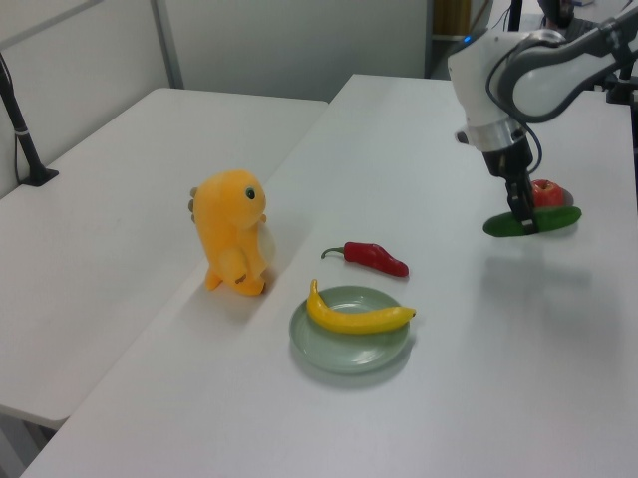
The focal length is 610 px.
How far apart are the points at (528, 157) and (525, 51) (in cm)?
20.2
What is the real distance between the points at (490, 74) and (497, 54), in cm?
3.1
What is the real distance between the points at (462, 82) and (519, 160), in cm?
16.6
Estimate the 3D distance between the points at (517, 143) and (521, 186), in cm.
7.2
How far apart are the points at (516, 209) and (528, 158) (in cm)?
8.6
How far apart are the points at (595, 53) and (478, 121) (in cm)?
21.5
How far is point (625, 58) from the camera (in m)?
0.799
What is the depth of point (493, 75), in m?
0.933
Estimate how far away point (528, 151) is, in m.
1.008
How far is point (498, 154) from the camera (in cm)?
100.2
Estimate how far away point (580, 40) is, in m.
0.813
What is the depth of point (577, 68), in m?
0.814
